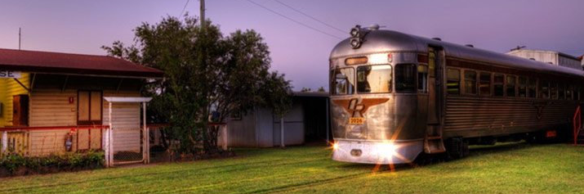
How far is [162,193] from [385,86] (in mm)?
5106

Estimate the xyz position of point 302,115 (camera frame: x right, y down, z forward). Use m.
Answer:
(0.46, 0.80, 22.17)

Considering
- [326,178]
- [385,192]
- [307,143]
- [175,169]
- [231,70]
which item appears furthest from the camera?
[307,143]

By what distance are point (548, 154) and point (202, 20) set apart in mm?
13009

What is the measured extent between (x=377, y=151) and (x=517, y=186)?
10.2 feet

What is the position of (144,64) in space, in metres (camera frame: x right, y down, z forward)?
(-5.21, -1.16, 18.47)

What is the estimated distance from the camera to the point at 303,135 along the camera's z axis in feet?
72.7

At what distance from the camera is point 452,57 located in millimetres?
12164

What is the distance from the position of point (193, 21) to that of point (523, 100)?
1031 centimetres

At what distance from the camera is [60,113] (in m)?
15.3

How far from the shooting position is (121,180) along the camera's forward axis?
10.4 metres

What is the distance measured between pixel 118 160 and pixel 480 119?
963cm

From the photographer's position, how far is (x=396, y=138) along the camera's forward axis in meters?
10.8

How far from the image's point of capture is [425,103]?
11308 millimetres

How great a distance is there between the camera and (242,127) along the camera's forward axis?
69.9 feet

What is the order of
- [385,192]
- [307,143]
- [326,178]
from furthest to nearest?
[307,143]
[326,178]
[385,192]

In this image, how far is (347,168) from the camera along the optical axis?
11798 millimetres

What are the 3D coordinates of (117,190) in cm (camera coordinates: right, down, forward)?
(-302, 161, 909)

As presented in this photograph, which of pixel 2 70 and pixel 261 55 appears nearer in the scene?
pixel 2 70

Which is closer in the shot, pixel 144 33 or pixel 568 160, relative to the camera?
pixel 568 160

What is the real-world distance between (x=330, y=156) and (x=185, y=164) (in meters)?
4.13

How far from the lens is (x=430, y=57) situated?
38.3 ft

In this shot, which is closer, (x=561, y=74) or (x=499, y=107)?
(x=499, y=107)
